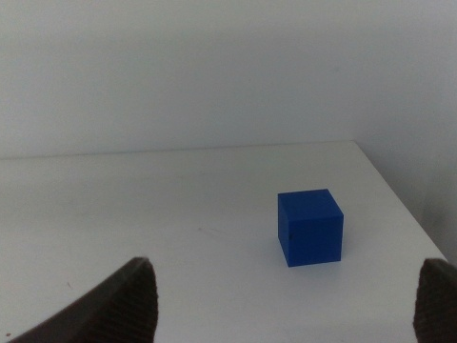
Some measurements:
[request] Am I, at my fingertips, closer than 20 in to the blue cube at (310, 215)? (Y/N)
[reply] Y.
